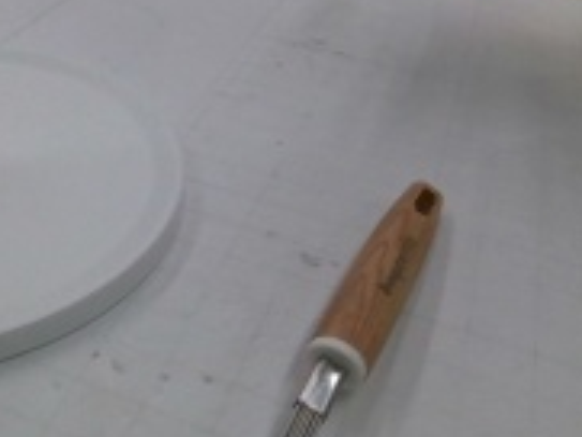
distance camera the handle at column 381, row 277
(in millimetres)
Roughly 248 millimetres.
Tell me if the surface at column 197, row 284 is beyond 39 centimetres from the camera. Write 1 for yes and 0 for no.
0
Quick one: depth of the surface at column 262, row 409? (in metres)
Looks like 0.223 metres.
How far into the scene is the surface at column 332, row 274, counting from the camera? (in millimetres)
The surface at column 332, row 274 sits about 278 millimetres away.
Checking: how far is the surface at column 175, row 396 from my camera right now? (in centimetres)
22.1 centimetres, roughly.
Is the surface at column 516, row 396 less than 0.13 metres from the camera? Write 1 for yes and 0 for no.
0
